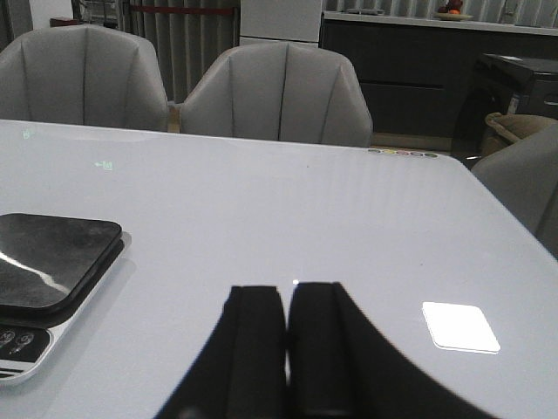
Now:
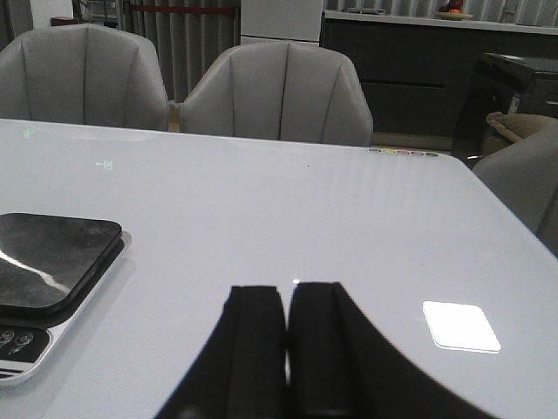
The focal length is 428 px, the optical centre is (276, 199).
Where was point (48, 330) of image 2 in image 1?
[48, 330]
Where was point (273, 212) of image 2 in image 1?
[273, 213]
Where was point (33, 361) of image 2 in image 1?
[34, 361]
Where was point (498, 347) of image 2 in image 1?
[497, 348]
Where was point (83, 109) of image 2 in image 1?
[82, 110]
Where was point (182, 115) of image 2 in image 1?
[182, 116]
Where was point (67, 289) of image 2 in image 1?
[67, 289]
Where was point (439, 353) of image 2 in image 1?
[439, 353]
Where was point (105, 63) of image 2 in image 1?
[104, 63]
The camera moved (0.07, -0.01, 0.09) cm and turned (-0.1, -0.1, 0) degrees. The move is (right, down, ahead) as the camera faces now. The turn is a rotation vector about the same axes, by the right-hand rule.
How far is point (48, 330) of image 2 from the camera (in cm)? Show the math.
Match in image 1: (48, 330)
Lens distortion: small
Corrected for the turn = (48, 330) rotated by (0.1, 0.1, 0) degrees = (49, 329)
Disparity in x = 49 - 48 = 1 px, too small to triangulate
Depth ~ 32.6 cm
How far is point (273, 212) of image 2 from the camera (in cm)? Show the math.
Match in image 1: (273, 213)
Lens distortion: small
Corrected for the turn = (273, 213) rotated by (0.1, 0.1, 0) degrees = (274, 212)
Disparity in x = 274 - 273 = 1 px, too small to triangulate
Depth ~ 58.4 cm
